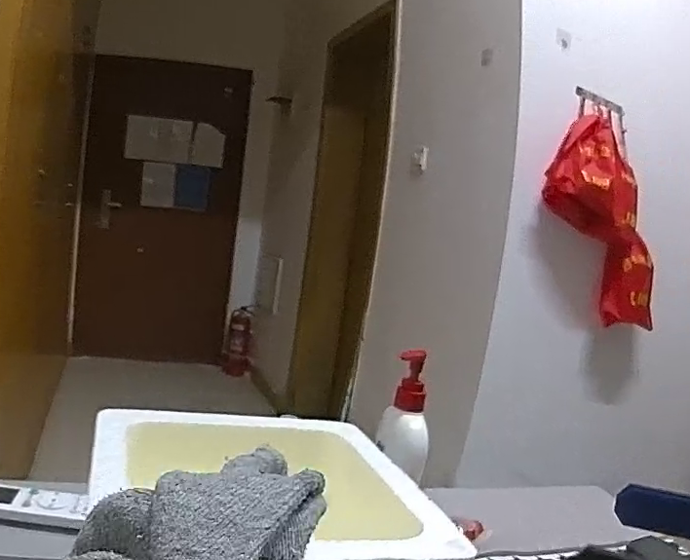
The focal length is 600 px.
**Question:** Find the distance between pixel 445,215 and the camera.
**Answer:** 1.9 metres.

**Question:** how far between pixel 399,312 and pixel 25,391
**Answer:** 1.3 metres.

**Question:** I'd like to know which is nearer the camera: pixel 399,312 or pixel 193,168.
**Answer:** Pixel 399,312.

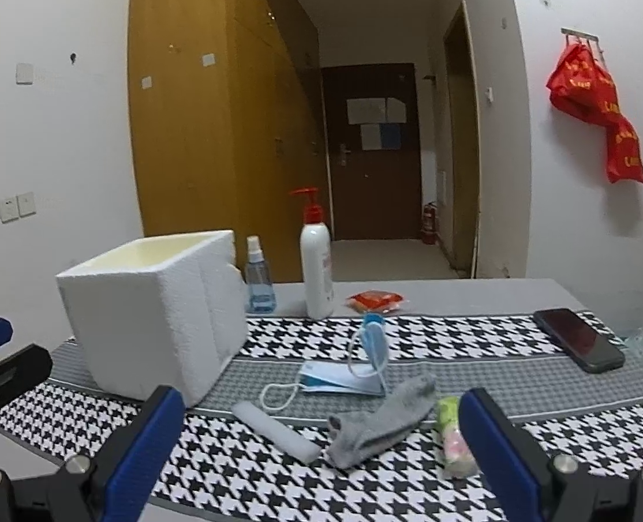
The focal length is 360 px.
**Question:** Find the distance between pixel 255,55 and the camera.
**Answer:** 1.7 metres.

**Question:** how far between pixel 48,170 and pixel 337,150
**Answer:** 3.2 metres.

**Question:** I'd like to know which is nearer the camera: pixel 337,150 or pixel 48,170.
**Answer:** Pixel 48,170.

